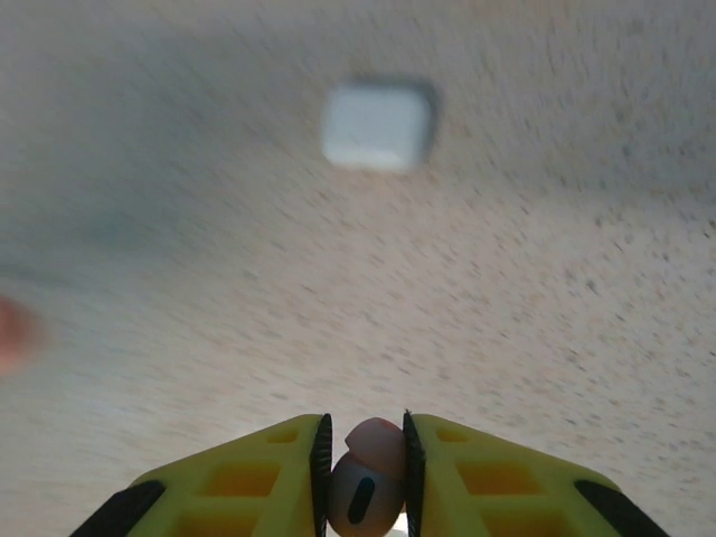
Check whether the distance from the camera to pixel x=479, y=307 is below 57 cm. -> yes
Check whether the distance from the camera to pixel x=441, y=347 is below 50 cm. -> yes
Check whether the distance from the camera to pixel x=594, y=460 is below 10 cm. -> no
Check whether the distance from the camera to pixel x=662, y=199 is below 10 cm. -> no
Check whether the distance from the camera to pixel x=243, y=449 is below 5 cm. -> no
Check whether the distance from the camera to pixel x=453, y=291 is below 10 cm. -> no
